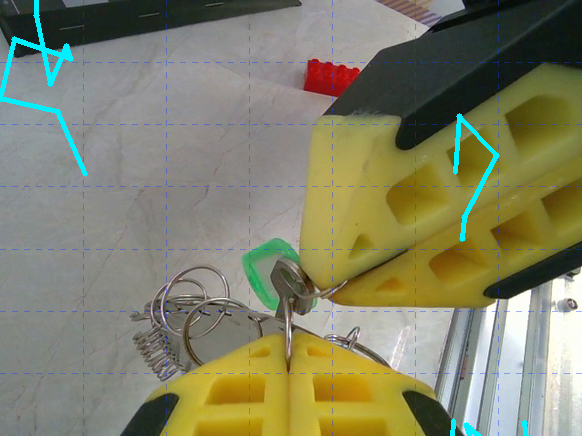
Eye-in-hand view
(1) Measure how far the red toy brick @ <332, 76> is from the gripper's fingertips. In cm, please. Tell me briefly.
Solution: I'd put it at 36.6 centimetres.
